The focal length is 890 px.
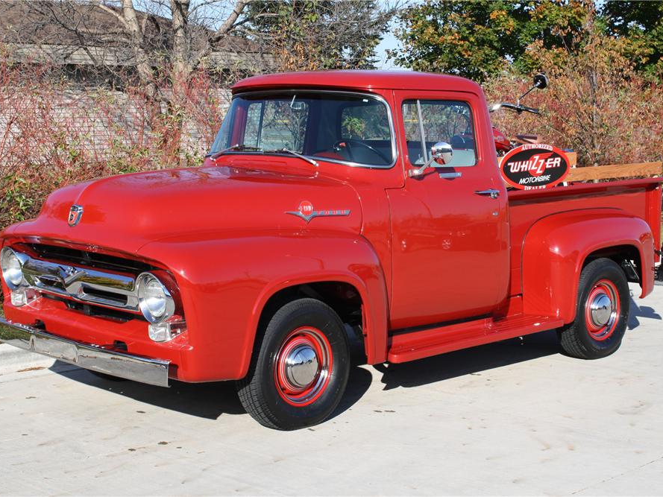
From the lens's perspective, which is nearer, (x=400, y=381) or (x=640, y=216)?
(x=400, y=381)

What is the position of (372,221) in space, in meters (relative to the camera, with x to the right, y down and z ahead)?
(0.25, -0.17, 5.49)

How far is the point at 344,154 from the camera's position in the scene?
5.72 metres

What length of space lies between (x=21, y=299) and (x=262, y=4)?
13289 mm

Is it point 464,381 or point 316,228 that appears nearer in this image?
point 316,228

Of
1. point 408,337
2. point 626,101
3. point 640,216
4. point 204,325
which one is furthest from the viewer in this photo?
point 626,101

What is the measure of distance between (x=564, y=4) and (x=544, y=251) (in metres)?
21.9

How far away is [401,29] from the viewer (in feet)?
75.5

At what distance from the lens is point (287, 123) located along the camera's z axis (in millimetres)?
5998

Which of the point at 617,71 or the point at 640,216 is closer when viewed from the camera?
the point at 640,216

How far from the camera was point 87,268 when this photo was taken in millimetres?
4991

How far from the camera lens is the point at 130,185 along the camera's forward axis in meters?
5.06

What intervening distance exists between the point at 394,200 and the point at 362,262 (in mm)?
599

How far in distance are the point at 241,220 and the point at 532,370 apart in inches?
113

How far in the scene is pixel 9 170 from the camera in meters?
8.33

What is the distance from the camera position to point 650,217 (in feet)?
25.0

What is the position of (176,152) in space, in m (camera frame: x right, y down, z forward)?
(-1.71, -1.06, 9.77)

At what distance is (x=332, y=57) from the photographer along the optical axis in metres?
16.3

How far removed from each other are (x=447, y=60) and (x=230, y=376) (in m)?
24.9

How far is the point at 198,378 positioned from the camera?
457cm

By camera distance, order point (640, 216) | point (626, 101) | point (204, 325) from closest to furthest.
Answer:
point (204, 325) < point (640, 216) < point (626, 101)

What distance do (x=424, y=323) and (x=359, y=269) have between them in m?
0.97

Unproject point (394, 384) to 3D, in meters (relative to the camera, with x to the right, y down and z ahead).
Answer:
(0.44, 0.96, 6.26)
